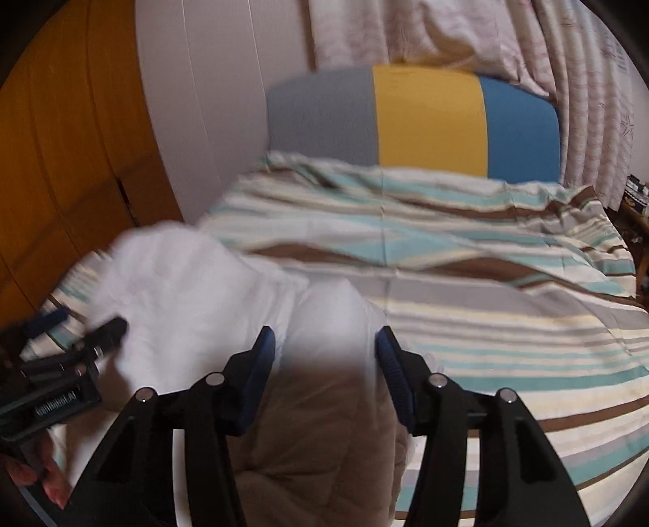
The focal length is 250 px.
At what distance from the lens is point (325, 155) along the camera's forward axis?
772 mm

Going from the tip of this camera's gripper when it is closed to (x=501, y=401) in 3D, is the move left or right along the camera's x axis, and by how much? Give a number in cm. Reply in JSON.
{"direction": "right", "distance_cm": 5.5}

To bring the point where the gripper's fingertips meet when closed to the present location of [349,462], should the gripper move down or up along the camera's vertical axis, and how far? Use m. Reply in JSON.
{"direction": "down", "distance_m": 0.040}

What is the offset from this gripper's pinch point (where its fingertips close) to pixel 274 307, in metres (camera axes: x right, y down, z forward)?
(-0.030, -0.016, 0.019)

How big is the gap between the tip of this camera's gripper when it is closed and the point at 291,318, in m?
0.02

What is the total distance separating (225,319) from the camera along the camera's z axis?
0.14m

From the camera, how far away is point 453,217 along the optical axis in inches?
23.36

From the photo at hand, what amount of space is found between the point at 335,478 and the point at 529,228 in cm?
78.2

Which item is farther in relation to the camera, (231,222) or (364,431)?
(231,222)

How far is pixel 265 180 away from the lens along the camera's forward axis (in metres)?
0.70

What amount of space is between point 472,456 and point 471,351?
114 millimetres

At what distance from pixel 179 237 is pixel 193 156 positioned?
4.671 feet

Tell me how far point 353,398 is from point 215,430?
6.3 cm

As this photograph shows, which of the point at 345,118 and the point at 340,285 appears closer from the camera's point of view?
the point at 340,285

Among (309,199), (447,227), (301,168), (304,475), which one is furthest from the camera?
(301,168)

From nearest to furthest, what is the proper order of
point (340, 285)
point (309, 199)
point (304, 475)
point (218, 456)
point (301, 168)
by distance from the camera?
point (218, 456)
point (304, 475)
point (340, 285)
point (309, 199)
point (301, 168)

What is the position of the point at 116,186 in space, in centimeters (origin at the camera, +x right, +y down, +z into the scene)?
(-113.4, -47.2, 96.1)

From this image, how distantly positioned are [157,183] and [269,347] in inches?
65.22

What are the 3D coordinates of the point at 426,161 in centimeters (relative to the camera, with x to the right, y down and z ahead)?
(33.2, -36.0, 70.4)

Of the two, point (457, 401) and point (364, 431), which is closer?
point (457, 401)

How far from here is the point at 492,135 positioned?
0.60m

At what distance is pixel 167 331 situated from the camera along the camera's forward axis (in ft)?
0.43

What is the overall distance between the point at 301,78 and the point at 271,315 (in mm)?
903

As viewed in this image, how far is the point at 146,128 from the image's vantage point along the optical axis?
3.488 feet

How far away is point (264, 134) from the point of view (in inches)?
42.48

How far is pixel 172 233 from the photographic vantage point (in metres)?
0.17

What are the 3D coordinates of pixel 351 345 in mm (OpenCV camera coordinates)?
(13, 35, 116)
